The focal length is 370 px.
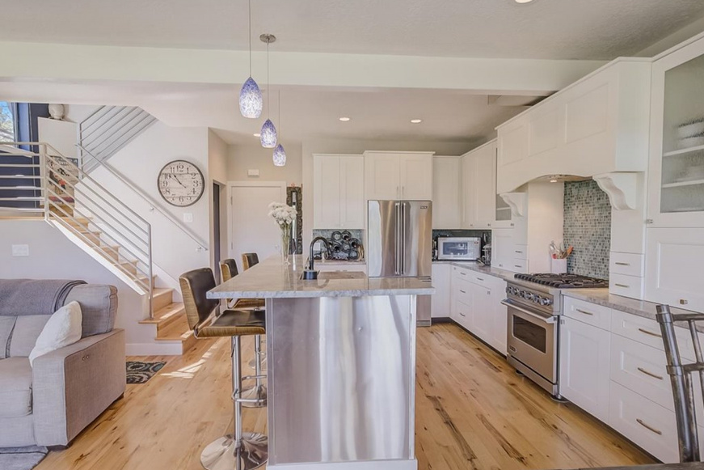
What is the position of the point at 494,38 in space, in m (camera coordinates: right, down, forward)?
(1.00, -1.39, 2.70)

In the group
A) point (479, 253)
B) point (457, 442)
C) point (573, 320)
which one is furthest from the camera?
point (479, 253)

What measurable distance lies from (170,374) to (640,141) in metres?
4.07

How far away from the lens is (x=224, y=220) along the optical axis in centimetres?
608

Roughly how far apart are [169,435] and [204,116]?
3.59 meters

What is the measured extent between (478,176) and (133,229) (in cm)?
471

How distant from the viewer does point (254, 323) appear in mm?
2106

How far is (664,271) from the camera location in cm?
228

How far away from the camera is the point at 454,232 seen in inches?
223

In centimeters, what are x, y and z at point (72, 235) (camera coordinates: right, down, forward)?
(-277, 1, 351)

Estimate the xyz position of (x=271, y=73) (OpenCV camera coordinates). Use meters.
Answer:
(-0.63, -1.25, 2.87)

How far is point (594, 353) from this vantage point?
2514mm

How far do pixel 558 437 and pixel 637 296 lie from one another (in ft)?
3.38

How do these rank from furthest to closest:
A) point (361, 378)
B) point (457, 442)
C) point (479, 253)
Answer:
point (479, 253) → point (457, 442) → point (361, 378)

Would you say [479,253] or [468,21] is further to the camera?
[479,253]

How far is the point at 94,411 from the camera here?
2.36 m

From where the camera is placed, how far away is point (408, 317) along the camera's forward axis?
1929 mm

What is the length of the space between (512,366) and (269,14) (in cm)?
352

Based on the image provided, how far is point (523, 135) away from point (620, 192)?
3.79 ft

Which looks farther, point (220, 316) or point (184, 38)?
point (184, 38)

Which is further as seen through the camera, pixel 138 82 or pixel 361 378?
pixel 138 82

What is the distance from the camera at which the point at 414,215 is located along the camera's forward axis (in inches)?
192

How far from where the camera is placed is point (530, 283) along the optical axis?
3.17 m
